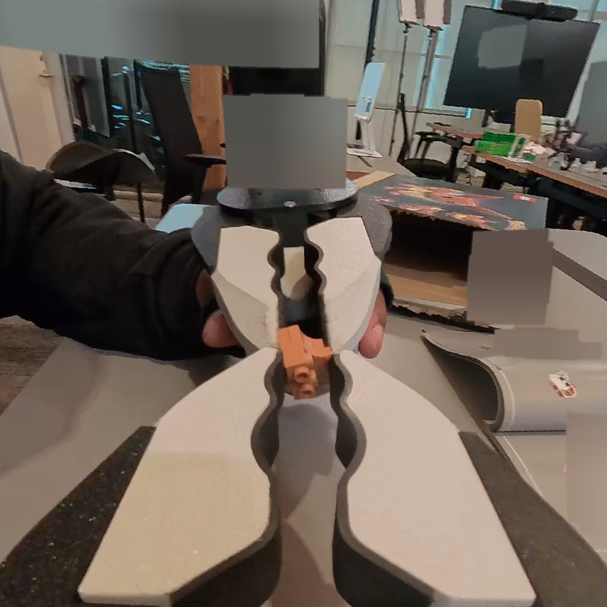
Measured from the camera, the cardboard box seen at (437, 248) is 66.6 cm away.
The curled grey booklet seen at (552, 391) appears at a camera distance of 27.9 cm.
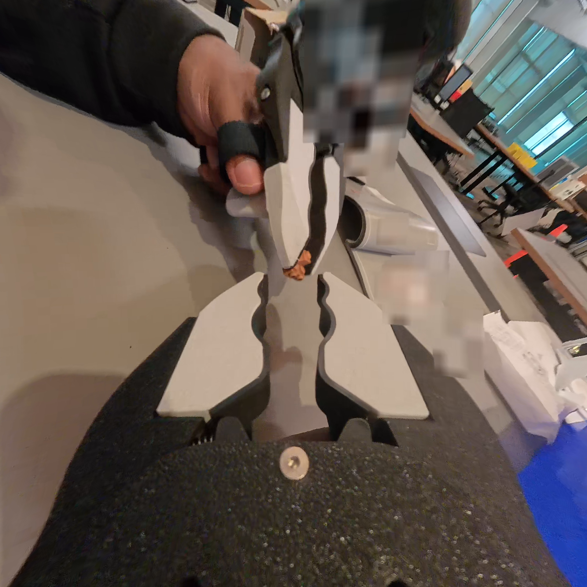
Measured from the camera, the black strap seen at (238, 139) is 14.3 cm away.
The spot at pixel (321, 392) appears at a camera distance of 7.5 cm.
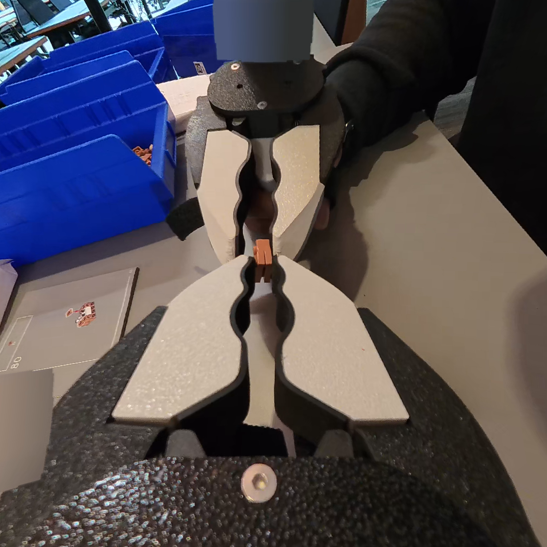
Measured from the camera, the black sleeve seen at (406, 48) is 29.7 cm away.
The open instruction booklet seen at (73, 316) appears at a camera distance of 26.1 cm.
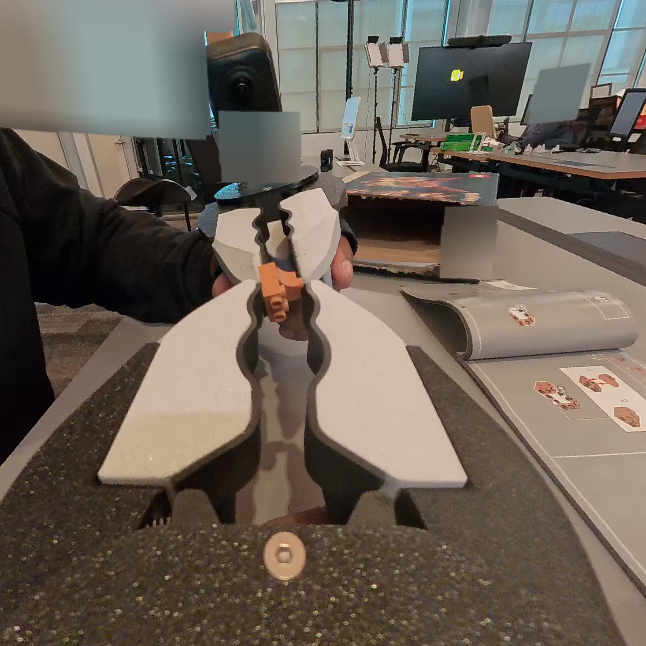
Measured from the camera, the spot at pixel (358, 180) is 63.3 cm away.
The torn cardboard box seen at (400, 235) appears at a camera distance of 59.3 cm.
